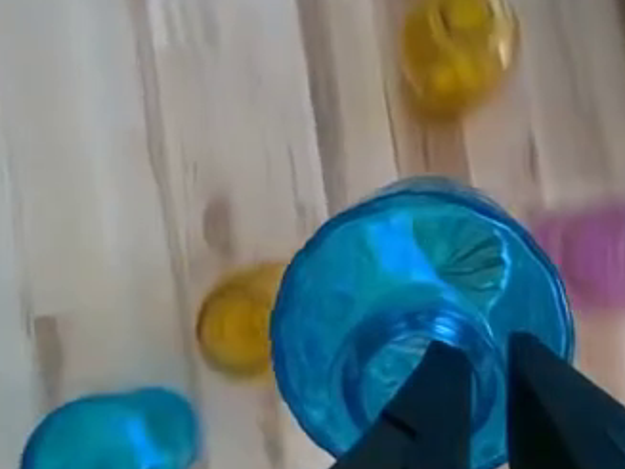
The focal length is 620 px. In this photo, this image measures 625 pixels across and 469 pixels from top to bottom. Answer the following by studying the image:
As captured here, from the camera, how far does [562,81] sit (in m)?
0.37

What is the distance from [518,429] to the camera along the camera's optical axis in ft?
0.26

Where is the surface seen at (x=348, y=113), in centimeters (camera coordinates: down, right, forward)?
(-7.3, 2.3, 38.0)

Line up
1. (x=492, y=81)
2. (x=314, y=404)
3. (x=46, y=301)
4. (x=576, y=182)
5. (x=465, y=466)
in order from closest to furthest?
(x=465, y=466) < (x=314, y=404) < (x=492, y=81) < (x=576, y=182) < (x=46, y=301)

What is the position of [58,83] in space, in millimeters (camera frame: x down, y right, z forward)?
(-88, -146, 400)

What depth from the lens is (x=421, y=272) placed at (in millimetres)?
123

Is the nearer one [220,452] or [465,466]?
[465,466]

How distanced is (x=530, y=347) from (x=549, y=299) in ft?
0.10

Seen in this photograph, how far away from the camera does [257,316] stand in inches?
10.84

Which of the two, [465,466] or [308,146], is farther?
[308,146]

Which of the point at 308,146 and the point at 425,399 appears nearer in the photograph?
the point at 425,399

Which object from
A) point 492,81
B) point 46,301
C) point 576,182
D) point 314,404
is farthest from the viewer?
point 46,301

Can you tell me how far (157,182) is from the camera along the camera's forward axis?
39.0 centimetres

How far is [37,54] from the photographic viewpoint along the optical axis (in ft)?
1.32

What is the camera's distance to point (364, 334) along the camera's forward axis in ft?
0.38

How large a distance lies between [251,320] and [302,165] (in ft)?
0.44

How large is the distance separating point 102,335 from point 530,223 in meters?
0.26

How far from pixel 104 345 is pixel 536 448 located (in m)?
0.35

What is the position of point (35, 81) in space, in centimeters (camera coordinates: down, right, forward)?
(-8.9, -15.9, 40.1)

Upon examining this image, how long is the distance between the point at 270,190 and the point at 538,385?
312 mm

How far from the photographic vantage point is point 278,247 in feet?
1.25

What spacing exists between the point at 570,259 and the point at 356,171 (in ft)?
0.47

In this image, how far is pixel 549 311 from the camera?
12.1 cm
